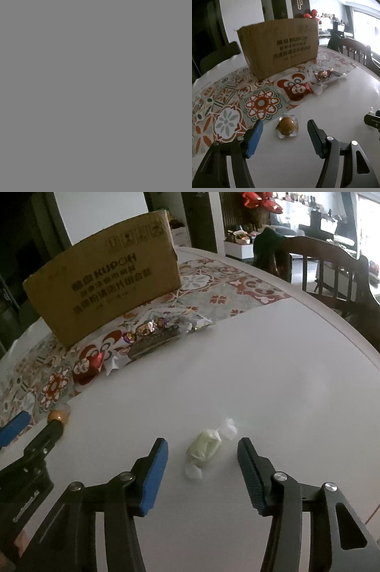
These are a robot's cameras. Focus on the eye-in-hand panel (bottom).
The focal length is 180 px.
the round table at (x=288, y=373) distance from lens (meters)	0.149
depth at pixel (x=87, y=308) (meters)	0.228
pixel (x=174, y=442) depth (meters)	0.135
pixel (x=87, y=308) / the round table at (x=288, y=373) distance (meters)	0.282
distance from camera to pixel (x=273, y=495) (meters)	0.057
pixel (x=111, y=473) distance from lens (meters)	0.127
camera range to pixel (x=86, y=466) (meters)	0.134
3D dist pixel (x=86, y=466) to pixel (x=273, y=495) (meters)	0.156
